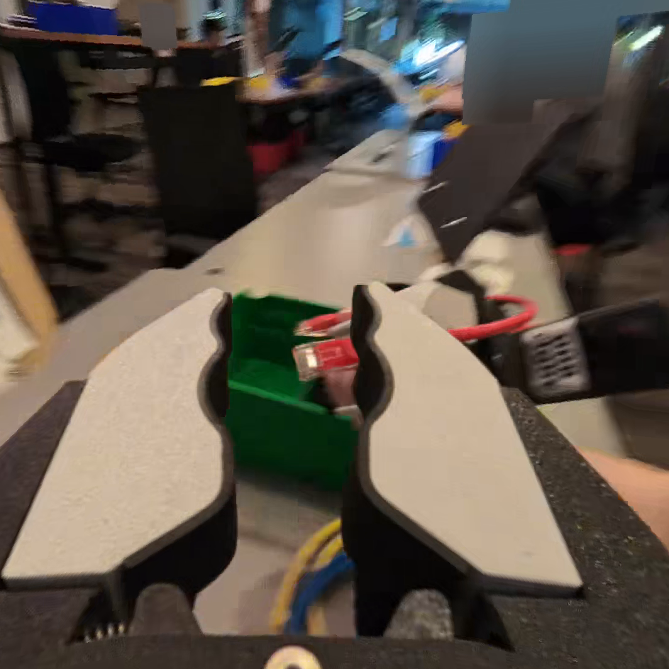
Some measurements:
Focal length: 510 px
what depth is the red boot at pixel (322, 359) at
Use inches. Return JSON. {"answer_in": 7}
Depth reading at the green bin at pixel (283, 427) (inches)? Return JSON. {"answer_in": 19}
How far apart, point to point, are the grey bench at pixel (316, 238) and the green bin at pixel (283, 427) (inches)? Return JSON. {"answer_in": 34}
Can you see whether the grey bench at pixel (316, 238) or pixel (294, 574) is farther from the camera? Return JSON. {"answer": "grey bench at pixel (316, 238)"}
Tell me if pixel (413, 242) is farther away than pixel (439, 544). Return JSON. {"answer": true}
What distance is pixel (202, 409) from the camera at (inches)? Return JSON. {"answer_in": 3}
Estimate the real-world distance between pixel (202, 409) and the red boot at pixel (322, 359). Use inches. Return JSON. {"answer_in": 4}
